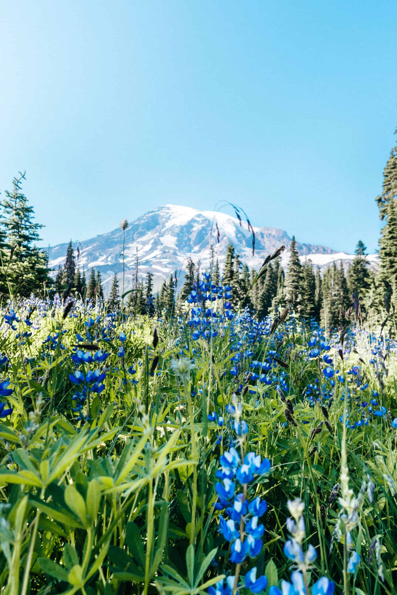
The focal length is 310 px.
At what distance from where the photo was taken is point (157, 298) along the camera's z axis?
132 ft

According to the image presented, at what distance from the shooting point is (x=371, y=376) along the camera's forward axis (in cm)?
384

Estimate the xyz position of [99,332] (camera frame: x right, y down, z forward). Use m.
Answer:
(-0.86, 0.31, 2.71)

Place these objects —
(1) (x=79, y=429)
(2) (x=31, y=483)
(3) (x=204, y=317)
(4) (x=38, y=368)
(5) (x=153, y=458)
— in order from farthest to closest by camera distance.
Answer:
1. (3) (x=204, y=317)
2. (4) (x=38, y=368)
3. (1) (x=79, y=429)
4. (5) (x=153, y=458)
5. (2) (x=31, y=483)

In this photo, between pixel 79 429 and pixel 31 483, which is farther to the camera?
pixel 79 429

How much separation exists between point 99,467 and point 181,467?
551 mm

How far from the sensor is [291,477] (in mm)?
1577

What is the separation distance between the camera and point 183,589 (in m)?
0.66

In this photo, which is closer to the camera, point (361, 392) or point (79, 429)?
point (79, 429)

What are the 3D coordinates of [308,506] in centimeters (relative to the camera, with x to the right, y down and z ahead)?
(50, 95, 142)

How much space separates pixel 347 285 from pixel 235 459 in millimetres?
58406

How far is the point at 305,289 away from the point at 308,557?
132ft

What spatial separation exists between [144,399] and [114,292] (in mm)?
10784

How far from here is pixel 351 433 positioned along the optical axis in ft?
6.79

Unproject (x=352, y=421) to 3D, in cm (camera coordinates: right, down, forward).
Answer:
(130, 104, 262)

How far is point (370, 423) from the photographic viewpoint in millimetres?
2605

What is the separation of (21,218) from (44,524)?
1116 inches

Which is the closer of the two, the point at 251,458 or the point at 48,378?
the point at 251,458

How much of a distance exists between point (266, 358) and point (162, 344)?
1542mm

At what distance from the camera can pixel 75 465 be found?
36.7 inches

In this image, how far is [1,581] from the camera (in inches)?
28.3

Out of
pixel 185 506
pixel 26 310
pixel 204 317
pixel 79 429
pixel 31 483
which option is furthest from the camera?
pixel 26 310

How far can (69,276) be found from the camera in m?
2.63
